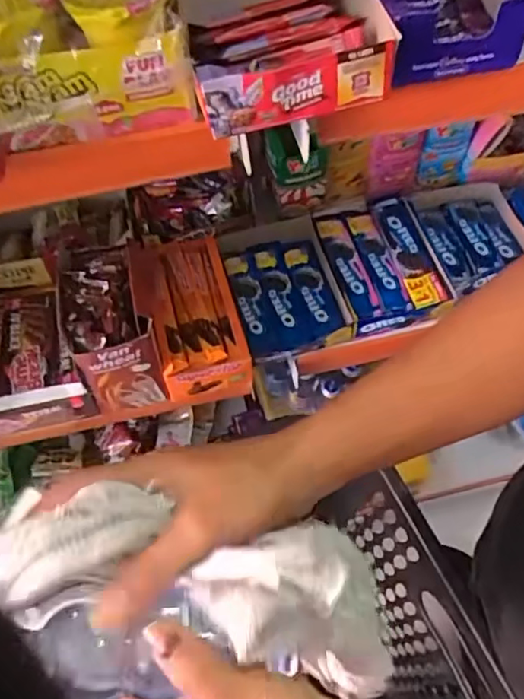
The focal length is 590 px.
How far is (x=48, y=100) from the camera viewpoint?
38.9 cm

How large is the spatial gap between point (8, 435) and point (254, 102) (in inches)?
20.17

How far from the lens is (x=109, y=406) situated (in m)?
0.730

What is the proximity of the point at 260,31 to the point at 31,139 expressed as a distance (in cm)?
18.7

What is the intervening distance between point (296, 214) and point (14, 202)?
498 mm

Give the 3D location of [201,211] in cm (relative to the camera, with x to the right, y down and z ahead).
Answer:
(-8.2, -18.8, 80.2)

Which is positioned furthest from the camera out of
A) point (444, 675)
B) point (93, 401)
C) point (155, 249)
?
point (155, 249)

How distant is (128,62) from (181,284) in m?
0.406

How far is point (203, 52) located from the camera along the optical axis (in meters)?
0.426

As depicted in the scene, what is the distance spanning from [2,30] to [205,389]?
474 millimetres

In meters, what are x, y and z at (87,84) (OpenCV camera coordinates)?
(-0.114, -0.173, 0.384)

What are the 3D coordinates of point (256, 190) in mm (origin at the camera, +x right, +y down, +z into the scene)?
(-7, -219, 809)

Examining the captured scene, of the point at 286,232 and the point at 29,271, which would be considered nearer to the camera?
the point at 29,271

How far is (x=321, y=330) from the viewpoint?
0.773 metres

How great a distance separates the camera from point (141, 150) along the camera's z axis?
43.8cm

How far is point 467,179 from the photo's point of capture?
34.85 inches

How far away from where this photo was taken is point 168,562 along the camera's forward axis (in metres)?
0.267

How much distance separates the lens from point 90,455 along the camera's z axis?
1.086 metres

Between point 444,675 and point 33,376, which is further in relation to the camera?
point 33,376

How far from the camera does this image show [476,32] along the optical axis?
460mm

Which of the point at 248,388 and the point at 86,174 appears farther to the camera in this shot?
the point at 248,388

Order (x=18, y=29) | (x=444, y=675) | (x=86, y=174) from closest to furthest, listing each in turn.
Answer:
(x=18, y=29) < (x=86, y=174) < (x=444, y=675)

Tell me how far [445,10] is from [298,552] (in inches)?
17.57
